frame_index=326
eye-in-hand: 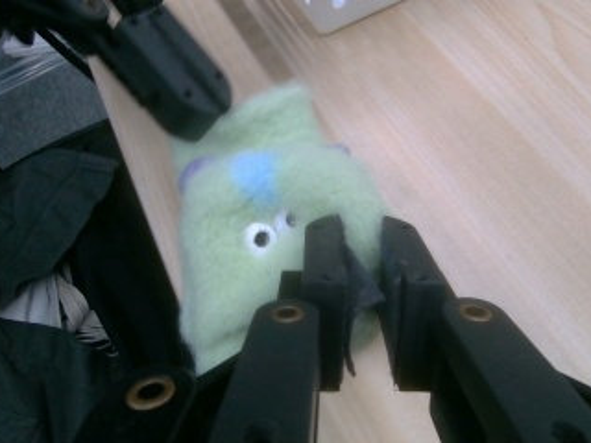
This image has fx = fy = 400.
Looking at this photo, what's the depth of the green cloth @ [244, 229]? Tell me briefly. Somewhere near 10.3 centimeters.
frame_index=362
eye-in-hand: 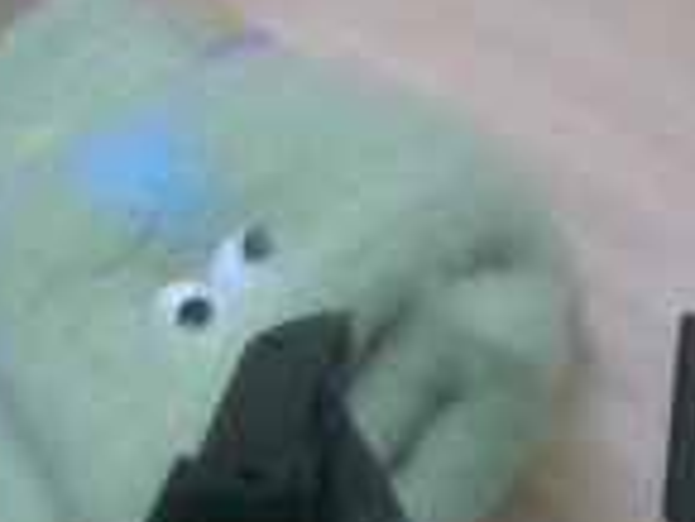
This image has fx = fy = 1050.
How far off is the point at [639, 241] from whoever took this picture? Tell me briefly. 16.5 centimeters, roughly.
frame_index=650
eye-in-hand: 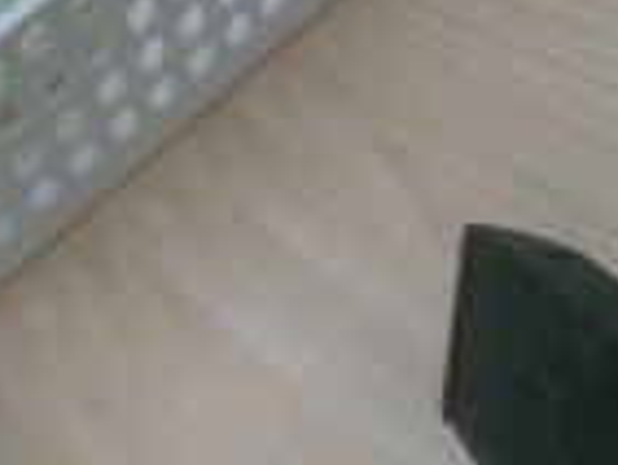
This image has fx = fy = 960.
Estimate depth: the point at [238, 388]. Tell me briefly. The camera is 24.0 centimeters from the point at [238, 388].
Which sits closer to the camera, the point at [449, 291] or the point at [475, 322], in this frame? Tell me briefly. Pretty sure it's the point at [475, 322].
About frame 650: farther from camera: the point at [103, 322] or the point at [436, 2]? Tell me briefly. The more distant is the point at [436, 2].
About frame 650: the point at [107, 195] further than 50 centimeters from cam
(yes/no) no
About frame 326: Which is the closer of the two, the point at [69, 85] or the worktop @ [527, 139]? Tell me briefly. Should be the worktop @ [527, 139].
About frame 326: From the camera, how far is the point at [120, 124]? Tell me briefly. 24.8 centimeters, roughly.
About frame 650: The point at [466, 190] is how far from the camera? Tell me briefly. That's 26.6 centimeters.
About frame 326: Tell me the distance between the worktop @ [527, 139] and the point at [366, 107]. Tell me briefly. Estimated: 8.5 centimeters.
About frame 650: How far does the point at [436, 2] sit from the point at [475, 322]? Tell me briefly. They're about 21.8 centimeters apart.
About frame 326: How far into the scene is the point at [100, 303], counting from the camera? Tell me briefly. Close to 29.6 centimeters.
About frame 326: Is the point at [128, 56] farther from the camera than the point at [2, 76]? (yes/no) no
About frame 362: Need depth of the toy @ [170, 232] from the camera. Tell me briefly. I'd estimate 11.6 centimeters.
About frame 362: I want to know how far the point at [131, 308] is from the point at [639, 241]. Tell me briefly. About 8.7 centimeters apart.
